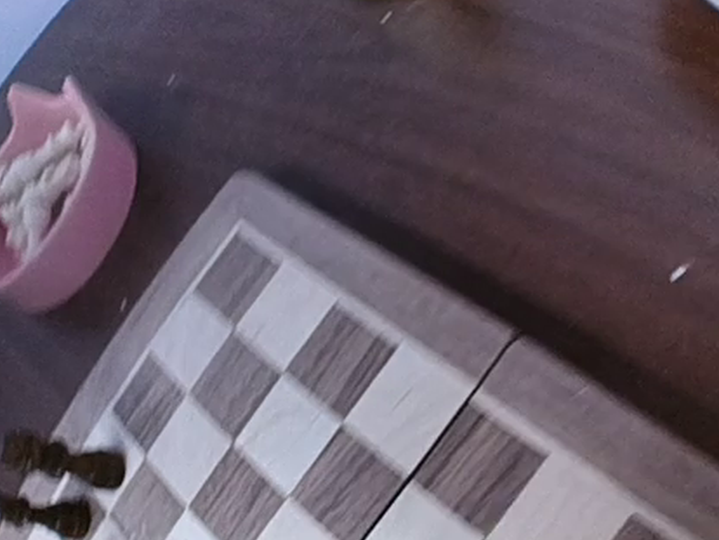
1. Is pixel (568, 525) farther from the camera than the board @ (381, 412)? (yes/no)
No.
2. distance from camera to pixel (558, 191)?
21.5 cm.
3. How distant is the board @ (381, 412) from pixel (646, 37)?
20.0 cm.
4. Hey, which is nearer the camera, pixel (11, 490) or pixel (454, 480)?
Pixel (454, 480).
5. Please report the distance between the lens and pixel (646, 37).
23.0 cm.
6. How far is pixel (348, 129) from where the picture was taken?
27.0 cm.
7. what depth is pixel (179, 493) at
19.7 cm.
